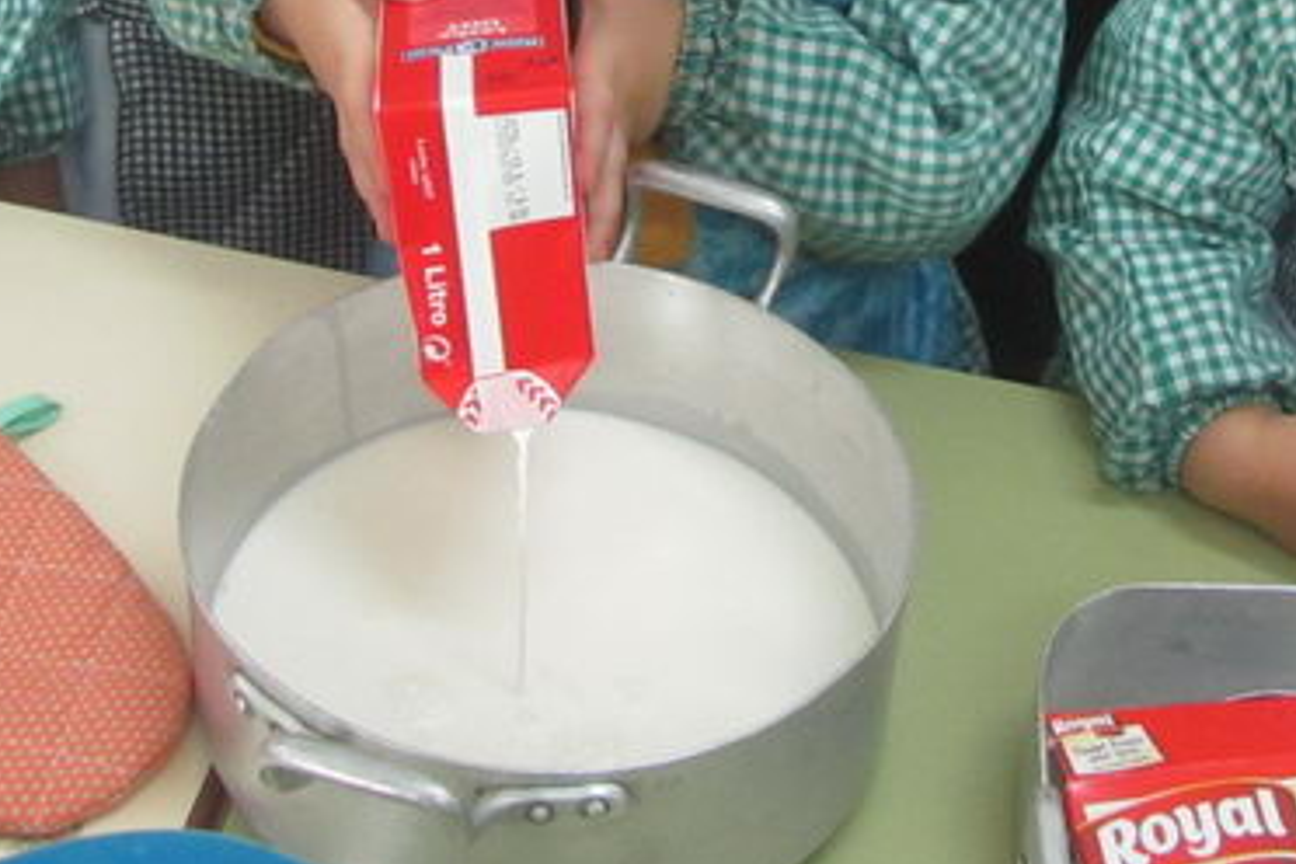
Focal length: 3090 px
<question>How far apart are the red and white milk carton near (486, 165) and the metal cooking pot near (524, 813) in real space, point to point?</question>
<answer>21.6 cm</answer>
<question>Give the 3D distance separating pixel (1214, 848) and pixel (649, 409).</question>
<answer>29.1 cm</answer>
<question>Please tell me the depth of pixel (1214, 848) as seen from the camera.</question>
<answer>101.1 cm</answer>
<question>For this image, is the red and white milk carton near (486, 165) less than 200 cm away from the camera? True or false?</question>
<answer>true</answer>
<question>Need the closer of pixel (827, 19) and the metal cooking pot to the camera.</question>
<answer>the metal cooking pot</answer>
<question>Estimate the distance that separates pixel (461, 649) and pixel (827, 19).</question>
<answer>34.4 cm</answer>
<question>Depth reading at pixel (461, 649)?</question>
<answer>111.3 cm</answer>
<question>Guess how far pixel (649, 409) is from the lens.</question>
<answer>120.1 cm</answer>
